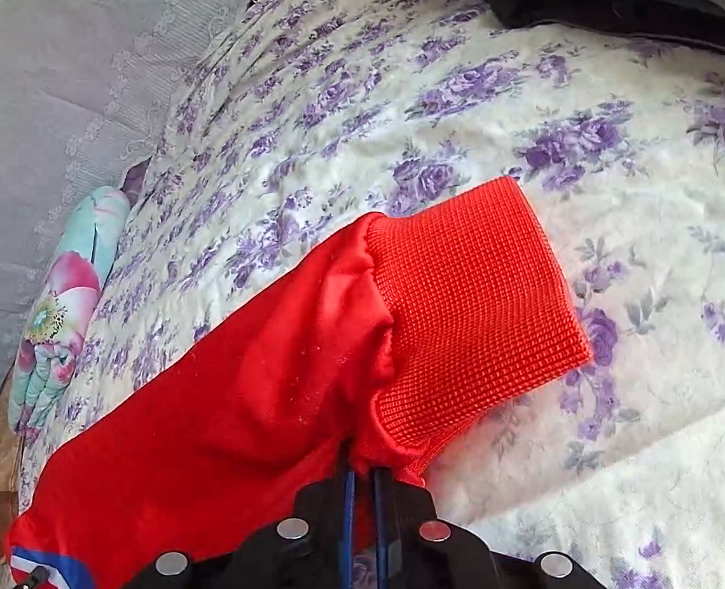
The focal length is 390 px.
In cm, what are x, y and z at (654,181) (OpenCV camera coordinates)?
(9.3, -4.1, 9.7)

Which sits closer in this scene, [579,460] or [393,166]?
[579,460]

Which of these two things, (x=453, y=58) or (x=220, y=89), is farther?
(x=220, y=89)

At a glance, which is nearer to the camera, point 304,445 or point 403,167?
point 304,445

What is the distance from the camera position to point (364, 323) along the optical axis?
11.2 centimetres

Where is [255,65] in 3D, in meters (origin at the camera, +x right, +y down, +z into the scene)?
(-0.160, -0.359, 0.512)

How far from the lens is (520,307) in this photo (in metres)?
0.091

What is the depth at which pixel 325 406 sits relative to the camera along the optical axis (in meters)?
0.111

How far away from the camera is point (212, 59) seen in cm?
55.3

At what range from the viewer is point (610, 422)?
0.248 feet

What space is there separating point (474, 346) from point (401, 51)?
11.86 inches

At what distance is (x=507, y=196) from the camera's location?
110 millimetres

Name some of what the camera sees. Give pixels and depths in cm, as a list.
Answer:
- ribbed red cuff [479, 309]: 9.8 cm

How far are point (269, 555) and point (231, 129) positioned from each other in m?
0.572

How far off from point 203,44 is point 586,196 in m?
0.713

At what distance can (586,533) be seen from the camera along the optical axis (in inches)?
2.56

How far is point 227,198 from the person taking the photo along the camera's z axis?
34.7cm

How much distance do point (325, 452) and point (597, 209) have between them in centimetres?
11.5
